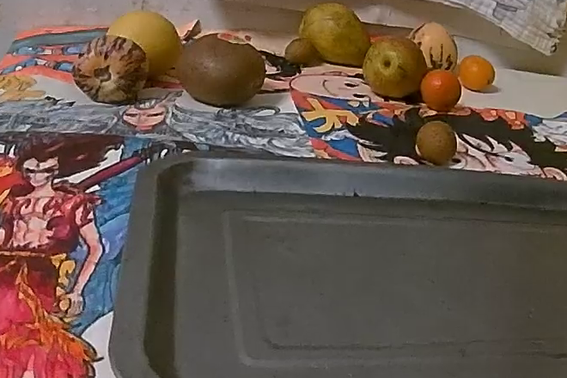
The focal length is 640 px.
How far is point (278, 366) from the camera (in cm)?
22.8
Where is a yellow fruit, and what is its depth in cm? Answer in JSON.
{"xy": [148, 39], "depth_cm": 44.9}
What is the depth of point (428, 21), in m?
0.605
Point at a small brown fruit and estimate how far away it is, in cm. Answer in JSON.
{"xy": [436, 141], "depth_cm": 39.7}
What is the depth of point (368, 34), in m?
0.568
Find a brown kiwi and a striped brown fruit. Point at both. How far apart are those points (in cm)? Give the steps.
Brown kiwi: pixel (220, 69), depth ≈ 43.3 cm
Striped brown fruit: pixel (111, 67), depth ≈ 42.0 cm
Gap across the image ≈ 7.6 cm
Depth gap = 43.3 - 42.0 = 1.3 cm
Distance = √(gap across the image² + depth gap²) = √(7.6² + 1.3²) = 7.7 cm
